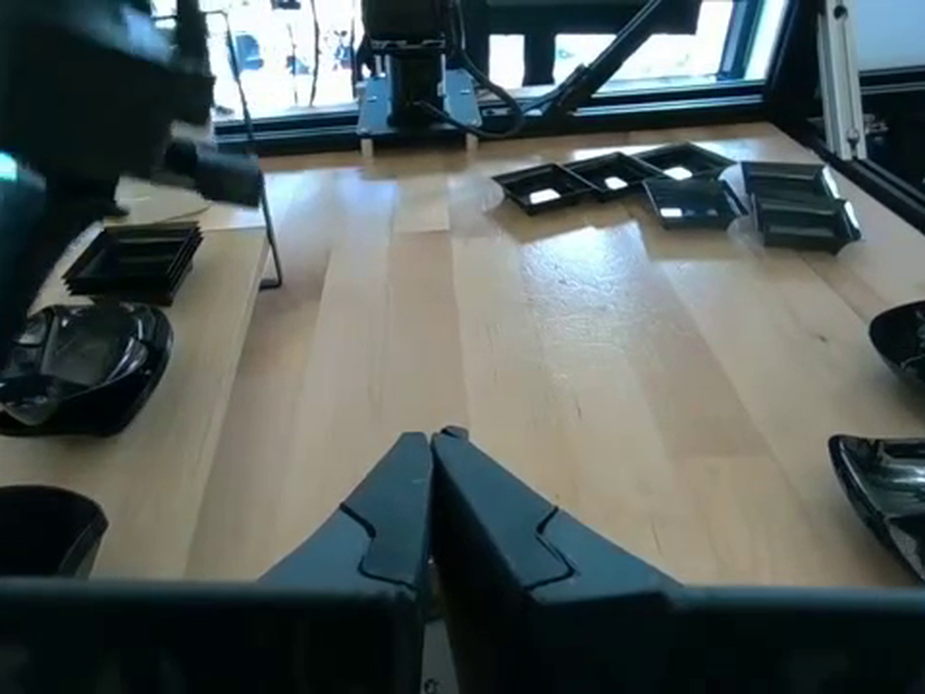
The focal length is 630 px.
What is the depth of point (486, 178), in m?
0.584
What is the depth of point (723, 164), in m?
0.526
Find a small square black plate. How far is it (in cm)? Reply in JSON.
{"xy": [544, 189], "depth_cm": 53.9}
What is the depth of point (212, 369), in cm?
31.8
